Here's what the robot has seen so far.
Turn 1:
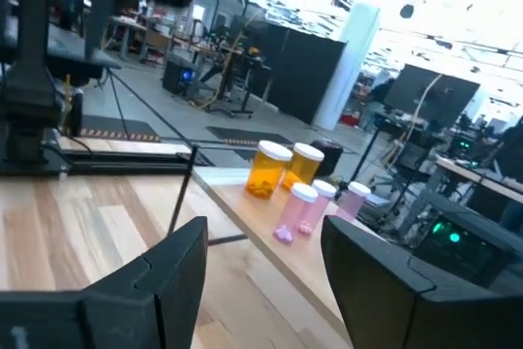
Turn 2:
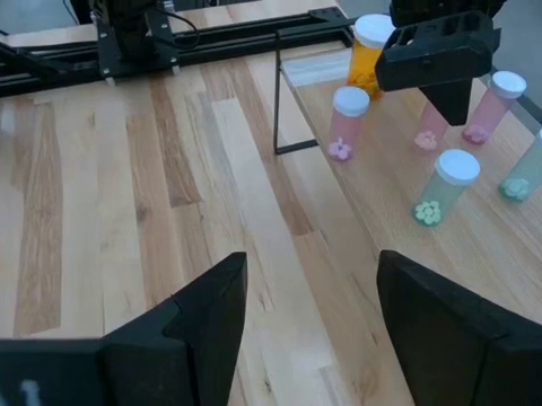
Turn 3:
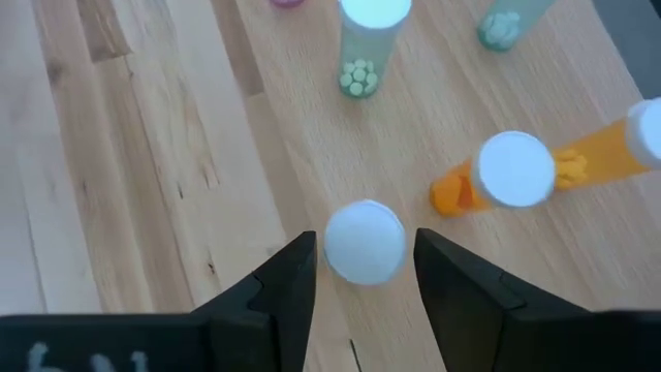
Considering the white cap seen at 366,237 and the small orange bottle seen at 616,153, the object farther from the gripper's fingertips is the small orange bottle.
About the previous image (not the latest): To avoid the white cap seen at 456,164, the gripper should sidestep left.
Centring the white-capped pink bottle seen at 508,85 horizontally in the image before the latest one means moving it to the left.
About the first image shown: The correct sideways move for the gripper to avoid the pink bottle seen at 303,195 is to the left.
